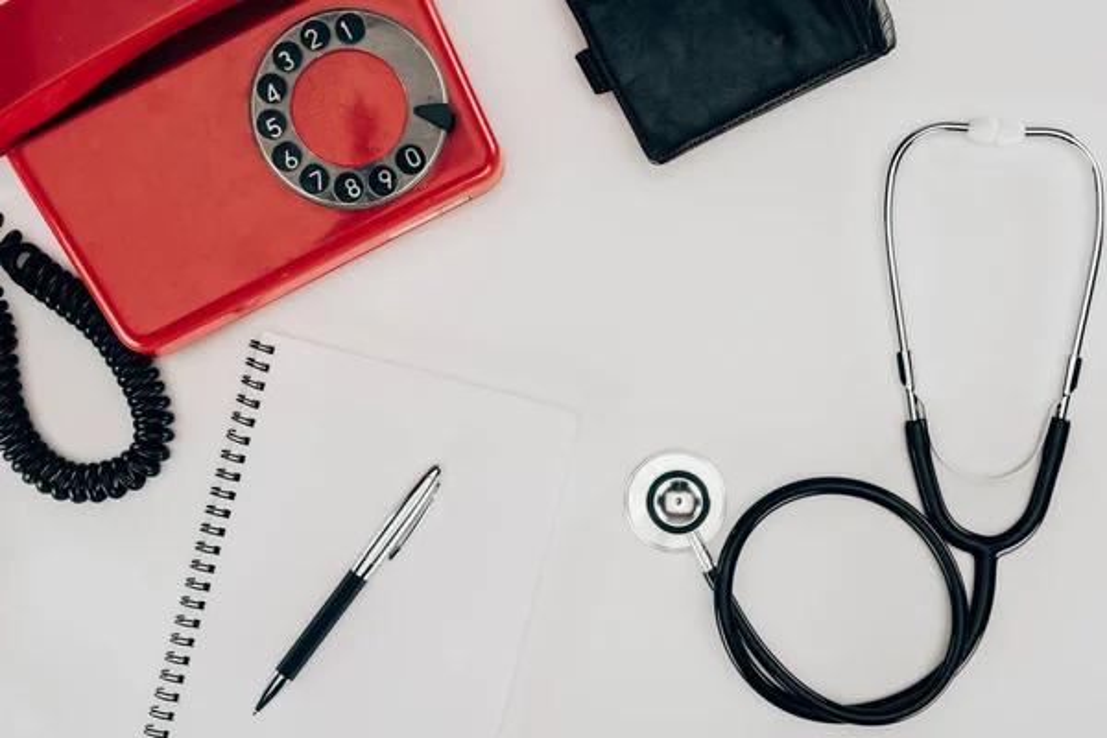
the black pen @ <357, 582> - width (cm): 1
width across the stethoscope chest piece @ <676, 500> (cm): 5
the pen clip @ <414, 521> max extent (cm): 4
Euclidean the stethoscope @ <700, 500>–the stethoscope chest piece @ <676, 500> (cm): 1
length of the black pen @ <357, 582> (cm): 14
